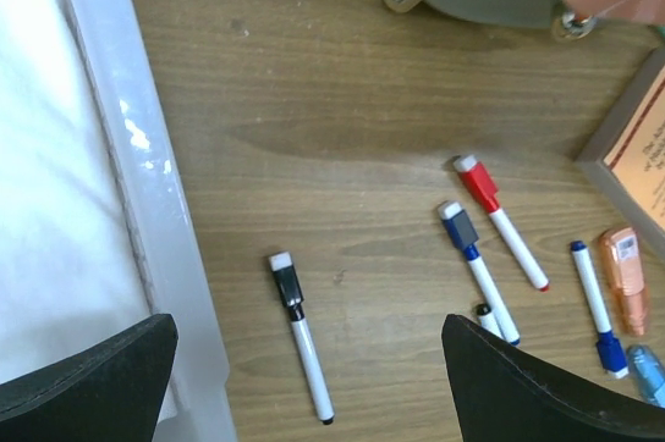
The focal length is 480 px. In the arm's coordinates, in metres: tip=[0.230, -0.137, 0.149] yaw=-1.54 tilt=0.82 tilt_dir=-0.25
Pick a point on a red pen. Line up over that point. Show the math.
Red pen: pixel (470, 169)
Spot straight below the gripper: (250, 278)
Offset right in the image ≈ 0.135 m
Offset up in the image ≈ 0.065 m
Image right, in the arm's axes = (cos(yaw), sin(yaw)) = (cos(-1.54), sin(-1.54)) = (0.031, -1.000)
Image up, in the arm's axes = (-sin(yaw), cos(yaw)) = (1.000, 0.031)
Move = offset right × image right + offset up × image up = 0.135 × (0.031, -1.000) + 0.065 × (1.000, 0.031) = (0.069, -0.133) m
New position = tip + move = (0.230, -0.137) + (0.069, -0.133) = (0.299, -0.270) m
Length of the move = √(0.069² + (-0.133)²) = 0.150 m
Already lined up (within 0.02 m)? 0.150 ≥ 0.02, so no
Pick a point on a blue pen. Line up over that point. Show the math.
Blue pen: pixel (609, 347)
Spot straight below the gripper: (250, 278)
Offset right in the image ≈ 0.259 m
Offset up in the image ≈ -0.061 m
Image right, in the arm's axes = (cos(yaw), sin(yaw)) = (cos(-1.54), sin(-1.54)) = (0.031, -1.000)
Image up, in the arm's axes = (-sin(yaw), cos(yaw)) = (1.000, 0.031)
Move = offset right × image right + offset up × image up = 0.259 × (0.031, -1.000) + (-0.061) × (1.000, 0.031) = (-0.053, -0.261) m
New position = tip + move = (0.230, -0.137) + (-0.053, -0.261) = (0.177, -0.398) m
Length of the move = √((-0.053)² + (-0.261)²) = 0.266 m
Already lined up (within 0.02 m)? 0.266 ≥ 0.02, so no
